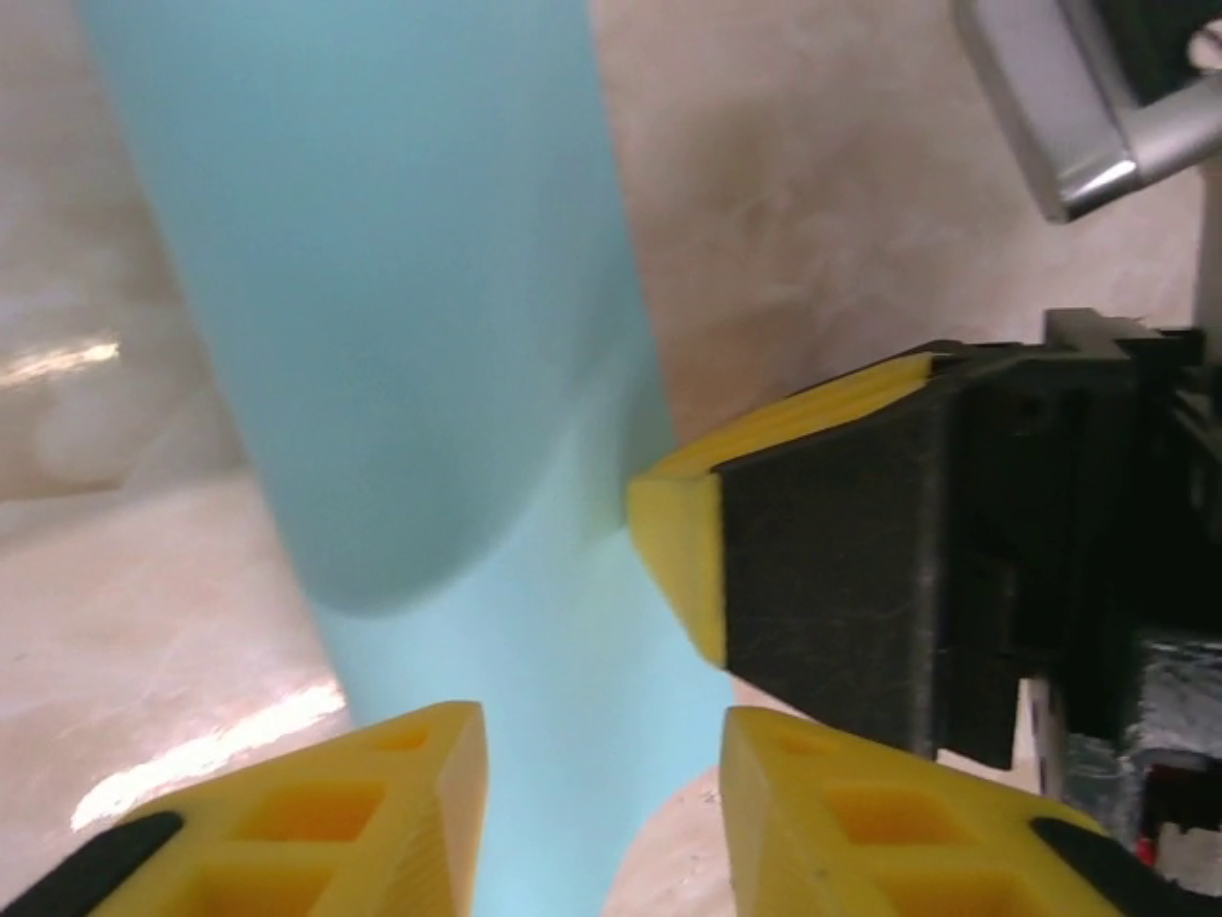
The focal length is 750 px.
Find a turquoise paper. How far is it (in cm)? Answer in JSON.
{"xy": [379, 176], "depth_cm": 12.7}
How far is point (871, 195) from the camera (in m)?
0.17
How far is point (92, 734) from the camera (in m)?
0.13
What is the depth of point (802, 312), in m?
0.17
